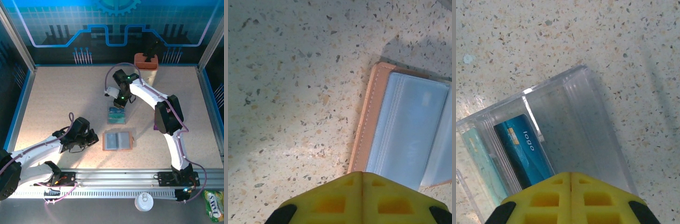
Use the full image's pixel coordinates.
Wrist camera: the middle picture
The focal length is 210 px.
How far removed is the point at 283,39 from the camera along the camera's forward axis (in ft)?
0.336

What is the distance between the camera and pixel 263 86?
10.4 cm

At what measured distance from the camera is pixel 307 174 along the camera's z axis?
0.132 meters

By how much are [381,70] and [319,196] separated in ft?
0.279

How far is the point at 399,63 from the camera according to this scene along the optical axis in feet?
0.471

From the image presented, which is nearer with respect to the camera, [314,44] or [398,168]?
[314,44]

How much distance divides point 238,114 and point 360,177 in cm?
6.4

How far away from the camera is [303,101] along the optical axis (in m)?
0.117

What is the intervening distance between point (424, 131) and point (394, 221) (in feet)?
0.374

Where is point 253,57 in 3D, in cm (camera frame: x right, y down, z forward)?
(-3.9, -2.5, 9.8)

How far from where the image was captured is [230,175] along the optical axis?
0.359ft

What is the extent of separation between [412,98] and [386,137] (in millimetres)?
33

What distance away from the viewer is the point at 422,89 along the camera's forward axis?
14.3 centimetres

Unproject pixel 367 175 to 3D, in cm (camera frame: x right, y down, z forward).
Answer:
(1.1, 2.6, 8.5)

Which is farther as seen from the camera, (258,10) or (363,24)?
(363,24)

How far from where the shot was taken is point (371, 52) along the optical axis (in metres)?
0.129

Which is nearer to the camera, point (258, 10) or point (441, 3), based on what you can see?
point (258, 10)

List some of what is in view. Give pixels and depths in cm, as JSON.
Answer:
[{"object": "card holder", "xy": [424, 134], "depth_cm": 15.9}]
